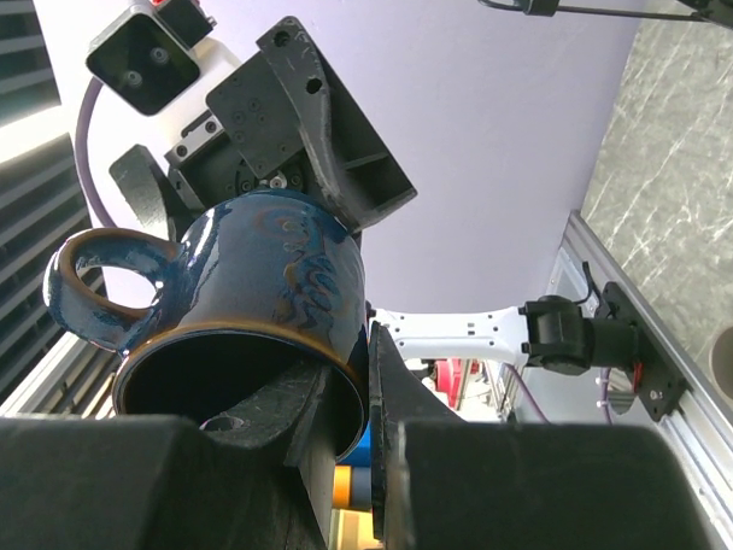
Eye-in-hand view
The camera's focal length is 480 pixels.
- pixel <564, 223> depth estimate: 82 cm
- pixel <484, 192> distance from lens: 80 cm
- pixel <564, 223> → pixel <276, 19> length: 57 cm
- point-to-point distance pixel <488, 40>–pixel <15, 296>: 301 cm
